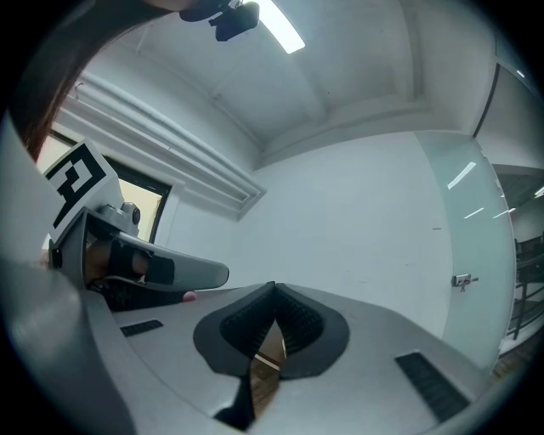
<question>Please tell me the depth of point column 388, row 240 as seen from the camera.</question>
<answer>0.899 meters</answer>
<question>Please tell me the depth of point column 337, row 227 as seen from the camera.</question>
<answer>1.208 meters</answer>
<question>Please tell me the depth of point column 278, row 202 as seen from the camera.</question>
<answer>1.745 meters</answer>
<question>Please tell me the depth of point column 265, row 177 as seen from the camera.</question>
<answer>2.079 meters</answer>
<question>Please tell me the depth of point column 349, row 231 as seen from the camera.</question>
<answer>1.125 meters</answer>
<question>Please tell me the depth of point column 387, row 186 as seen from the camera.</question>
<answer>1.019 meters</answer>
